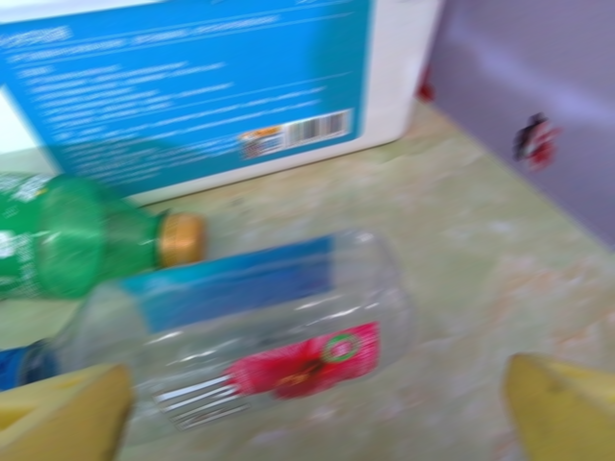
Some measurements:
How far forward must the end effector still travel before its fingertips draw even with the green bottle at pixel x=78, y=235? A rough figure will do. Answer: Approximately 8cm
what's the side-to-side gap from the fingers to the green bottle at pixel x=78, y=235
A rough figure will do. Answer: Left: 10cm
